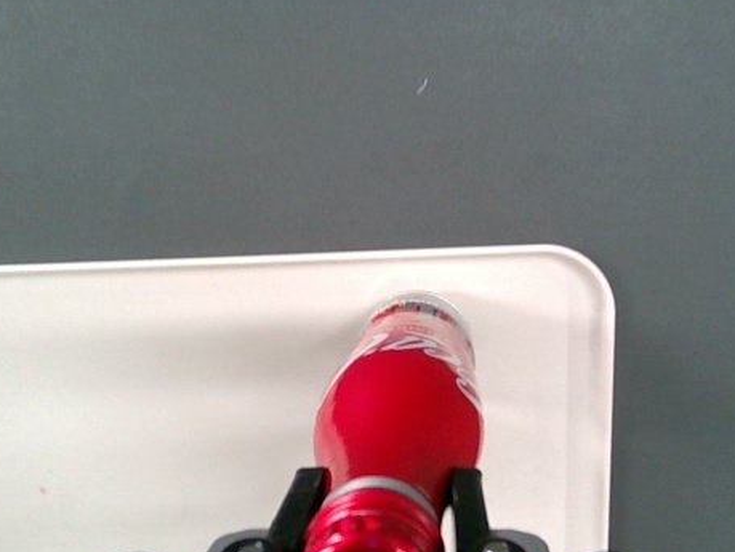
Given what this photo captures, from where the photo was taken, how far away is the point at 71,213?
31.1cm

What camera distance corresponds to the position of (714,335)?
0.289m

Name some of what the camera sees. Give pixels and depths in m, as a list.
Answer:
- slim red bottle [397,418]: 0.160 m

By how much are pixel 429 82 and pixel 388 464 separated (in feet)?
0.630

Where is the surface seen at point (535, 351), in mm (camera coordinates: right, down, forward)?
(83, 37, 299)

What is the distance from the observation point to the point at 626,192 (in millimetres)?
281

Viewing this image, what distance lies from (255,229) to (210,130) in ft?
0.164

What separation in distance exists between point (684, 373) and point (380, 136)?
0.190m

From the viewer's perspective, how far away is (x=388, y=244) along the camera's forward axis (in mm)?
298

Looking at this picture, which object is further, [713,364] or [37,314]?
[37,314]

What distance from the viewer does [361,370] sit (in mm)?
185

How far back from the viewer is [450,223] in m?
0.293

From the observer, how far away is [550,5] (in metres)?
0.269

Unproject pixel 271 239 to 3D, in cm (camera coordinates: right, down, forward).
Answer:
(-4.6, -1.8, 30.3)

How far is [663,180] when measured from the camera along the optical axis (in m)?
0.278

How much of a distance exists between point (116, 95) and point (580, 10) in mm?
215

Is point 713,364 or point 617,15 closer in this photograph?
point 617,15

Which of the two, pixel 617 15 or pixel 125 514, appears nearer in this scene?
pixel 617 15
